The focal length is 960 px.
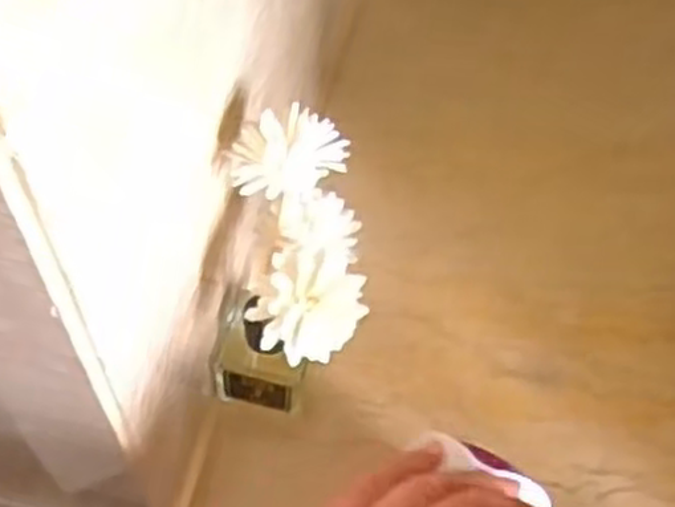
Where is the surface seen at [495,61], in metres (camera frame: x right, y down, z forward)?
(0.092, -0.112, 0.562)

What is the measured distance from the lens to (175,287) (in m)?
0.34

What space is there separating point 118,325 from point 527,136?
0.32 meters

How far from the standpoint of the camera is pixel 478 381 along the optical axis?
1.527 ft

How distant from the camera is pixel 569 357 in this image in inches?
18.54

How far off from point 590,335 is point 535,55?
0.18 meters

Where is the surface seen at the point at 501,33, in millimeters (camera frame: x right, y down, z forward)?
(97, -130, 572)

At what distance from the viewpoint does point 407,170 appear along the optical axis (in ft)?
1.71

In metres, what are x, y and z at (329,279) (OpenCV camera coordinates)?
(-0.003, 0.010, 0.358)

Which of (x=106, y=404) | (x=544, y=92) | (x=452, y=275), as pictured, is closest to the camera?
(x=106, y=404)

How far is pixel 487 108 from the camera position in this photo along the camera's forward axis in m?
0.55

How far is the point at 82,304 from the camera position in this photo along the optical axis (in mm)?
252

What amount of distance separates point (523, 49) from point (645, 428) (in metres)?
0.23

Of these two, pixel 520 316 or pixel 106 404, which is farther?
pixel 520 316

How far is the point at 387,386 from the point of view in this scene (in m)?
0.46

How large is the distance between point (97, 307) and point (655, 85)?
0.40 m

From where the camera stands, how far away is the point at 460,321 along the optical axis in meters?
0.48

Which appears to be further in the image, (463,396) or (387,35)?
(387,35)

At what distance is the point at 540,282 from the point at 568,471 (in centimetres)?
10.0

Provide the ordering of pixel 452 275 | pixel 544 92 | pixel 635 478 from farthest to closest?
pixel 544 92 → pixel 452 275 → pixel 635 478

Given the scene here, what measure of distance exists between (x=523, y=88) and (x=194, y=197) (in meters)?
0.28

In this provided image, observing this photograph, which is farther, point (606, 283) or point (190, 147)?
point (606, 283)

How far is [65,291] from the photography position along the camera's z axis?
0.24 m
